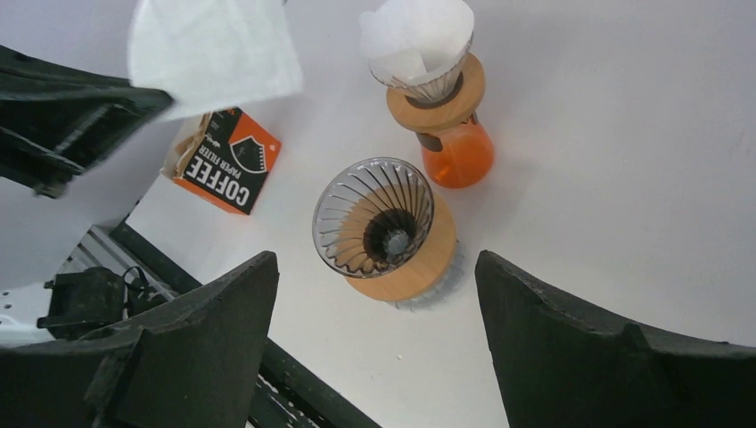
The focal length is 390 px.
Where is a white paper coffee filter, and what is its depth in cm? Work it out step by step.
Location: (211, 46)
Endpoints: (128, 59), (297, 59)
Size in the image = 297 - 128 = 169 px
True size ≈ 10.4 cm
Depth = focal length × true size / size in the image = 390 × 10.4 / 169 = 24.0 cm
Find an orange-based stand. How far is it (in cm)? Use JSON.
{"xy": [455, 142], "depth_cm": 41.3}
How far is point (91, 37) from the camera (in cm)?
63.3
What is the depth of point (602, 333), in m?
0.072
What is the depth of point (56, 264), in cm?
71.2
